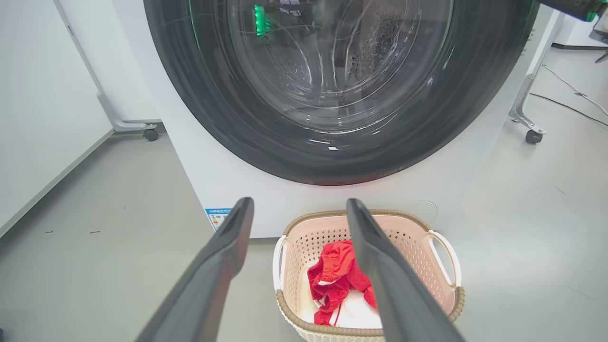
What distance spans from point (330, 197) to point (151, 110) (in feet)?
3.371

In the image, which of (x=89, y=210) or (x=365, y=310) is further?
(x=89, y=210)

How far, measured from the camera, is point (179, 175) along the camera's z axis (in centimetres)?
85.8

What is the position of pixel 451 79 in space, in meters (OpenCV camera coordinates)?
(0.201, -0.145, 0.311)

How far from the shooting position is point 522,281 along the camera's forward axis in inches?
19.41

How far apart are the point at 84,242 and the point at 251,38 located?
2.403ft

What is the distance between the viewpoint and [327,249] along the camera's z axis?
44.2cm

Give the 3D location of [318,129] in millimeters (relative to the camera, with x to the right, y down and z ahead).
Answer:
(24, -94, 400)

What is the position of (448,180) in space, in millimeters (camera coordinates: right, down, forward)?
(293, -9, 468)

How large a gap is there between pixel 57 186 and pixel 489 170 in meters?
1.610

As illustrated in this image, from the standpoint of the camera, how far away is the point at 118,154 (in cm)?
101.5

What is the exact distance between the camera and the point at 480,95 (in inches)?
12.17

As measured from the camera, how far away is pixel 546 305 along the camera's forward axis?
1.473 feet

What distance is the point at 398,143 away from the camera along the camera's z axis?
362 millimetres

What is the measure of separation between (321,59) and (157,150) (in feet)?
3.096

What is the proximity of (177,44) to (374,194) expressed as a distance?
418mm

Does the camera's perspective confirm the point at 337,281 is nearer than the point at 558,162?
Yes

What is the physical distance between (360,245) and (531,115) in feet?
5.190

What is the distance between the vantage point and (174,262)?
1.877 ft

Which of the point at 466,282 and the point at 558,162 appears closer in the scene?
the point at 466,282

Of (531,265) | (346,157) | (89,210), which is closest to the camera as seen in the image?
(346,157)

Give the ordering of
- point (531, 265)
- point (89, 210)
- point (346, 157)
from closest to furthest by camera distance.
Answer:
point (346, 157)
point (531, 265)
point (89, 210)

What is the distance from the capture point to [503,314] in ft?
1.455
